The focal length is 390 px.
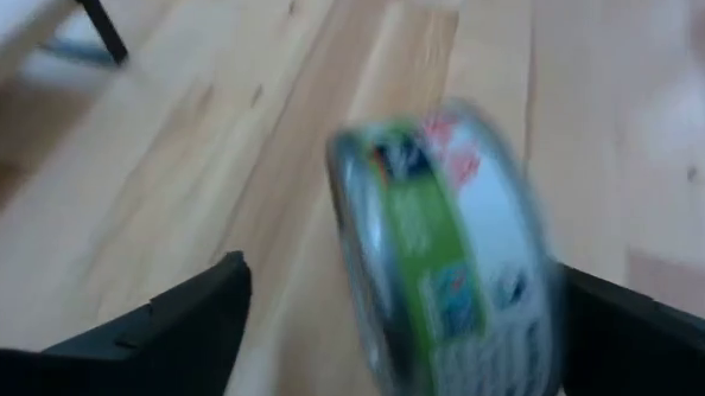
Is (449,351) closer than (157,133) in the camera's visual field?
Yes

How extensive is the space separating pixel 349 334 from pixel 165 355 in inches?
3.40

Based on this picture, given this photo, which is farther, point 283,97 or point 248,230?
point 283,97

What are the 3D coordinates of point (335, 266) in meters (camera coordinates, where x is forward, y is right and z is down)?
(0.155, -0.007, 0.028)

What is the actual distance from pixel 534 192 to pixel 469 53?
9.5 cm

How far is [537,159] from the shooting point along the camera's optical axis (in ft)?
0.61

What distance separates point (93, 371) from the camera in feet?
0.16

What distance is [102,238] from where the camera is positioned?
0.16 meters

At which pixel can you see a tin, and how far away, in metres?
(446,262), 0.070 metres

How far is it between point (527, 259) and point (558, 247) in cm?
10.6

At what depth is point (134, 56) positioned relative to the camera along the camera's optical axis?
0.22 m

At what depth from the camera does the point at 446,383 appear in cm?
7.1

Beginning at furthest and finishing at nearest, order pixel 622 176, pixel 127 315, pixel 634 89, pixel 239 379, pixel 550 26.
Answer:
pixel 550 26 → pixel 634 89 → pixel 622 176 → pixel 239 379 → pixel 127 315

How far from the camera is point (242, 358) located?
0.446ft

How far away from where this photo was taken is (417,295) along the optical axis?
6.9 centimetres

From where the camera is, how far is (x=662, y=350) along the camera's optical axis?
0.06 meters

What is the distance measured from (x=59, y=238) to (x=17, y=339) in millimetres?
41

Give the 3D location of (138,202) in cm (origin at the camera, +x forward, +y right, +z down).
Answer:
(16.8, -9.5, 0.2)
